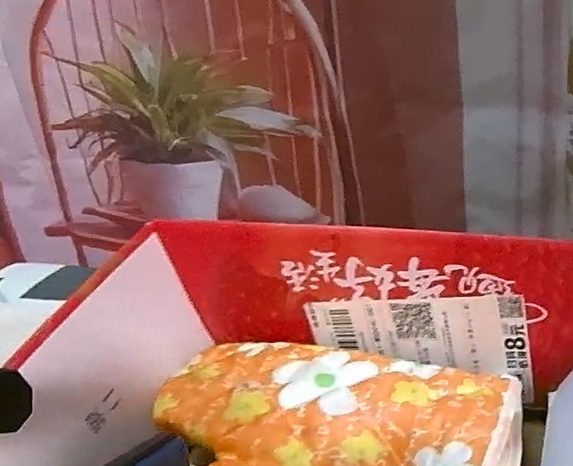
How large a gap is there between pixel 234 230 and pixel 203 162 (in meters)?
0.318

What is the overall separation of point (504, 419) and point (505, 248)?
8.6 cm

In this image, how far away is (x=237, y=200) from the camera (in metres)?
0.673

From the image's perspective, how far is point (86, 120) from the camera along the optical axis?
70.7 centimetres

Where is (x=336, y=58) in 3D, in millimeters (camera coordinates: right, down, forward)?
(42, -159, 542)

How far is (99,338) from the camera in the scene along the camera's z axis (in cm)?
33.5

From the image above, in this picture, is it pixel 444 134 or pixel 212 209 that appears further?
pixel 212 209

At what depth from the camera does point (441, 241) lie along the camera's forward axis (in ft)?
1.018

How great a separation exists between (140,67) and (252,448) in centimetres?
47.3

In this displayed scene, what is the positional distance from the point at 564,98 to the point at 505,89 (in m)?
0.051

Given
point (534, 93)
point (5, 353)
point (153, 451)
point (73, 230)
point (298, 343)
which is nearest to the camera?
point (153, 451)

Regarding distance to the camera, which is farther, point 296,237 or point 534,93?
point 534,93

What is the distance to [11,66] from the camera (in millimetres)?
713

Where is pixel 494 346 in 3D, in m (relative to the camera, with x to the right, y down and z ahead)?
(0.114, 0.063, 0.323)

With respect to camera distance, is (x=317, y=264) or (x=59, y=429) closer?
(x=59, y=429)

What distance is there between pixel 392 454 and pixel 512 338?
0.102 metres

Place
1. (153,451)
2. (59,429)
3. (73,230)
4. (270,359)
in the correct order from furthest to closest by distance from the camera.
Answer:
(73,230) > (270,359) > (59,429) > (153,451)

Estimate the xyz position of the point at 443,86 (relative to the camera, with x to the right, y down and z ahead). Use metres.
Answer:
(0.133, -0.130, 0.515)

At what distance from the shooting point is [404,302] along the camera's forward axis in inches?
13.19

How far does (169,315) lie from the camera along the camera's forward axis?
0.387 meters

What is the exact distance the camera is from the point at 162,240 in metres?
0.391

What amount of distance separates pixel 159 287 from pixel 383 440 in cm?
18.1

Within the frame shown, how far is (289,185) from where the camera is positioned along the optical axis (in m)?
0.638
